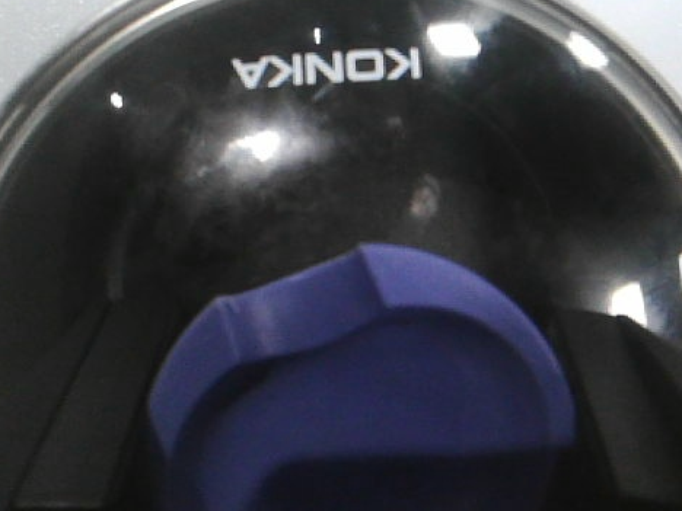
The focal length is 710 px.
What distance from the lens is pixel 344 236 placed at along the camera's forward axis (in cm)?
13.4

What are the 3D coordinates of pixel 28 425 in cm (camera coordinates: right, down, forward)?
(-3.5, 1.9, 8.4)

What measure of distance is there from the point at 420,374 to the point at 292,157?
56 mm

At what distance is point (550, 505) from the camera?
0.304 feet

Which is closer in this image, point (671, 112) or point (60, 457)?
point (60, 457)

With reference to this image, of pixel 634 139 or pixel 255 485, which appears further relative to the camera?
pixel 634 139

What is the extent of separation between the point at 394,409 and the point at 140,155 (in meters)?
0.073

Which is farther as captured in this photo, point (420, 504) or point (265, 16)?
point (265, 16)

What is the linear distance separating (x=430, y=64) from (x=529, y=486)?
0.076m

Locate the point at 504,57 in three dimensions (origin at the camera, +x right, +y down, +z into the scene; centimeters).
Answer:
(3.1, -3.8, 13.3)

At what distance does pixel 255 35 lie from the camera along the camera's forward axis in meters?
0.132

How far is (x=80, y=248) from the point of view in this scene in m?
0.140

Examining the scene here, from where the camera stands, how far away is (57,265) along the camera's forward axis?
0.460 ft

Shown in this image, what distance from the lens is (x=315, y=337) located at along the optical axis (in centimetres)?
9.2

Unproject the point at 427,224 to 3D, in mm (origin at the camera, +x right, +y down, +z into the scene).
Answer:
(16, -6, 135)

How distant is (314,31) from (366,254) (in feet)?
0.185

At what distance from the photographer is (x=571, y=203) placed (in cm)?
13.7

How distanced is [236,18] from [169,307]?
0.191 feet

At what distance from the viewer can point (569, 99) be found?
13.5 centimetres

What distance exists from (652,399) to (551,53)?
70mm

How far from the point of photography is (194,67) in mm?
133
